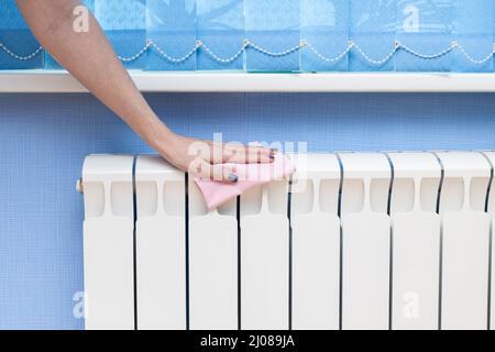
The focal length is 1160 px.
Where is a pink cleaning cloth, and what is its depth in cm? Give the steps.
Position in the image: (244, 179)
Edges: (202, 195), (292, 163)
Span in pixels = √((292 − 202)² + (195 − 163)²) = 96 px
Actual span ≈ 14.5 cm
Distance from the camera = focal length × actual span / span in pixels = 1160 × 14.5 / 96 = 175.2 cm
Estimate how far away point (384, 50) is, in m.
1.89
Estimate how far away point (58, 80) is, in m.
1.83
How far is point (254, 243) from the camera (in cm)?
180.6
